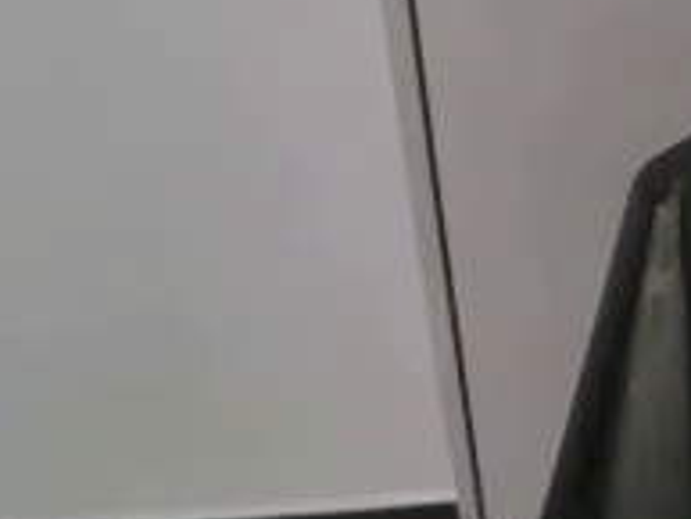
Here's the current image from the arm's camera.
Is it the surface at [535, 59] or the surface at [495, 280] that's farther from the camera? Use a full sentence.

Out of the surface at [535, 59] and the surface at [495, 280], the one further from the camera is the surface at [495, 280].

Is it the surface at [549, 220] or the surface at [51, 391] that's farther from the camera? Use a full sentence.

Out of the surface at [549, 220] and the surface at [51, 391], the one further from the camera is the surface at [51, 391].

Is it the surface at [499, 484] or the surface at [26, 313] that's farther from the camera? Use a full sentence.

Out of the surface at [499, 484] and the surface at [26, 313], the one further from the camera is the surface at [26, 313].

